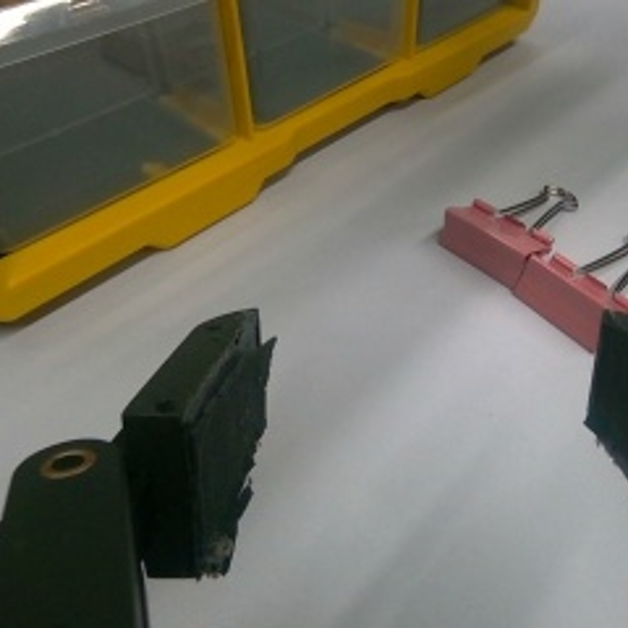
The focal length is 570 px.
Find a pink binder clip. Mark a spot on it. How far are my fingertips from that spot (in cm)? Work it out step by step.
Where the fingertips would meet: at (428, 352), depth ~ 11.4 cm
Pink binder clip: at (488, 239), depth ~ 24.0 cm
Ahead = object depth - fingertip depth = 24.0 - 11.4 = 12.6 cm
Right of the fingertips ~ 3.6 cm
Down from the fingertips ~ -3.9 cm
Distance = sqrt(ahead**2 + right**2 + down**2) = sqrt(12.6**2 + 3.6**2 + (-3.9)**2) = 13.7 cm
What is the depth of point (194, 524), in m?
0.07
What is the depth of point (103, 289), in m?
0.24
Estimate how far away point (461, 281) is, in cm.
24.7
